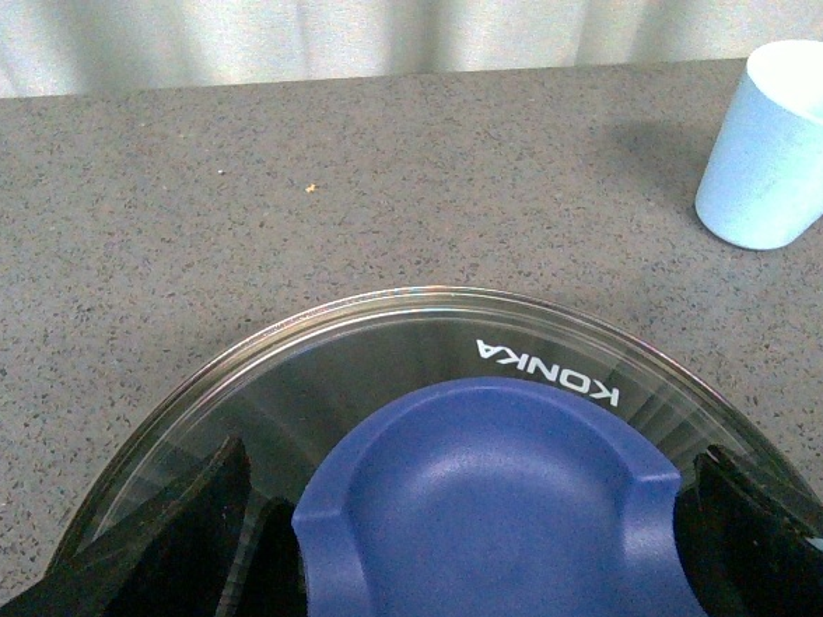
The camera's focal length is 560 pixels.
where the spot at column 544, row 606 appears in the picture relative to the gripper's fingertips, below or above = below
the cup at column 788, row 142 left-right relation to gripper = right
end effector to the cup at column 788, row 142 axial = 18 cm
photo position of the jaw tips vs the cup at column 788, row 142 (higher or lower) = lower
